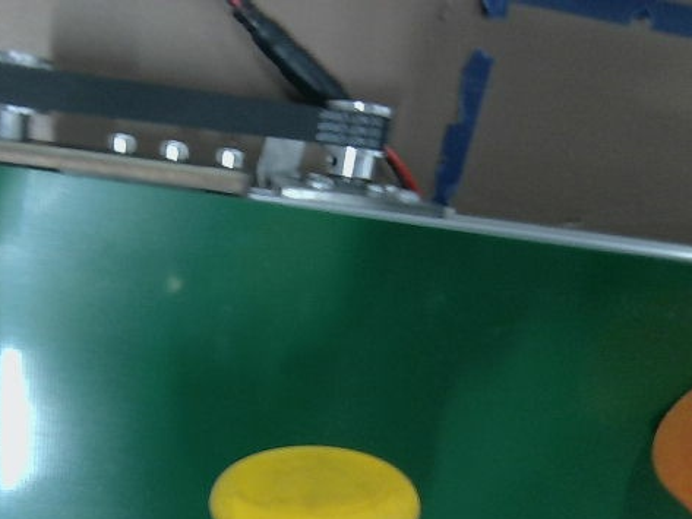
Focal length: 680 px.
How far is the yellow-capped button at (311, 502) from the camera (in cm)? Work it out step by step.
Physical size: about 4.6 cm
Edge pixels: (209, 502), (419, 502)
Size in pixels = 419 - 209 = 210 px
Distance = focal length * physical size / size in pixels = 680 * 4.6 / 210 = 14.9 cm
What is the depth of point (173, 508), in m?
0.203
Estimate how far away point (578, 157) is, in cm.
24.4
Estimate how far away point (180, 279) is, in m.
0.181
